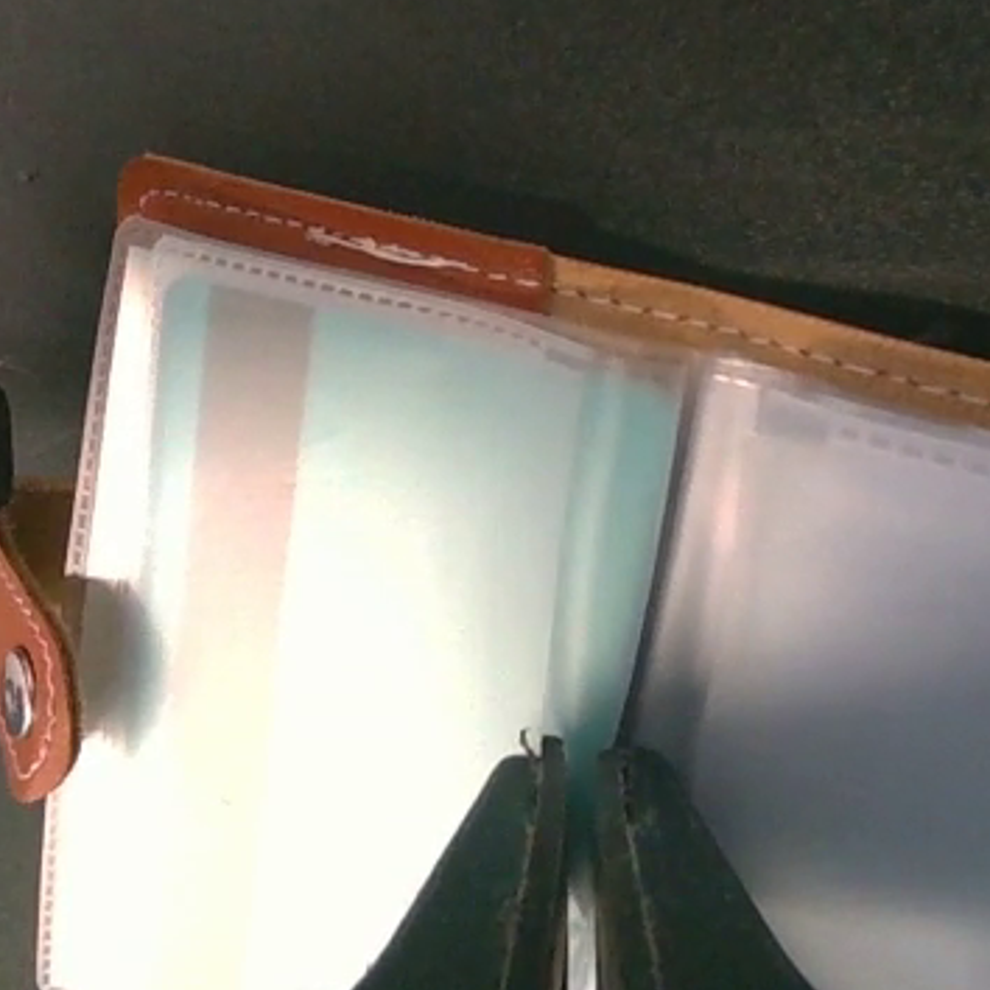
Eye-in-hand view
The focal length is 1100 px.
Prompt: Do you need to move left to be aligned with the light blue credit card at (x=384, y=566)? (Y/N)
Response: Y

